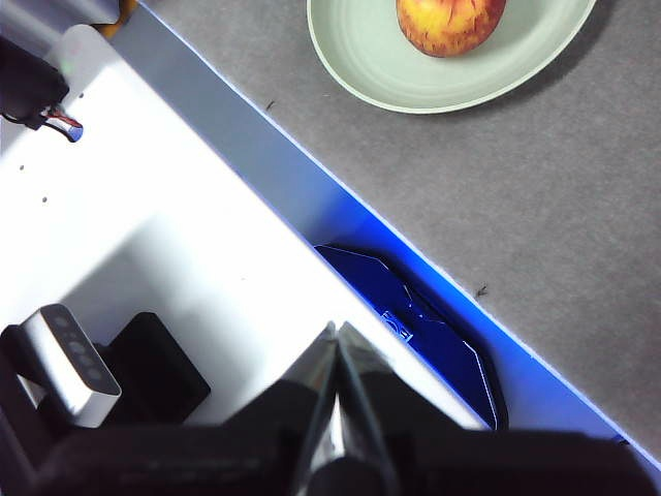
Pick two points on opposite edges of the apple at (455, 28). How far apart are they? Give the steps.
Physical span ~ 5.7 cm
Edge pixels: (401, 28), (494, 28)
Apparent span = 494 - 401 = 93 px
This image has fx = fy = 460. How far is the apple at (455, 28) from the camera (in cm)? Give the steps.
Distance = focal length * physical span / apparent span = 460 * 5.7 / 93 = 28.2 cm
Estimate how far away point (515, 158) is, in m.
0.306
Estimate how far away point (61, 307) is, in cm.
30.9
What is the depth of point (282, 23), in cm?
38.5
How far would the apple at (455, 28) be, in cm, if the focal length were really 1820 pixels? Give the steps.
Distance = focal length * physical span / apparent span = 1820 * 5.7 / 93 = 111.5 cm
